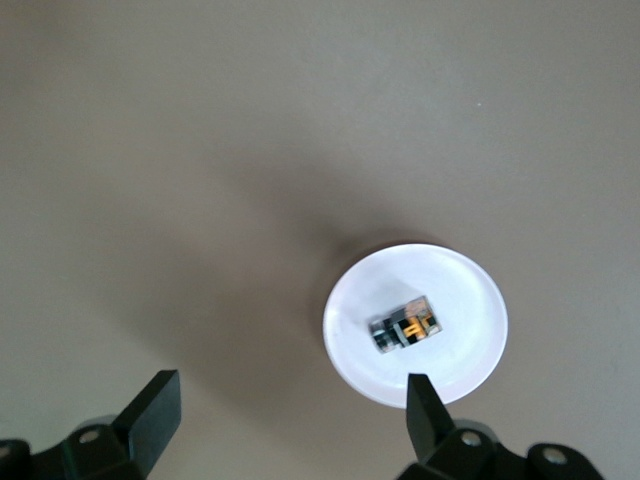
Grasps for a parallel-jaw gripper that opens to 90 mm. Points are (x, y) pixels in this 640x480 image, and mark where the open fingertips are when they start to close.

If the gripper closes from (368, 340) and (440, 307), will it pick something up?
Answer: Yes

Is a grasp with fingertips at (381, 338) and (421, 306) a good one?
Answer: No

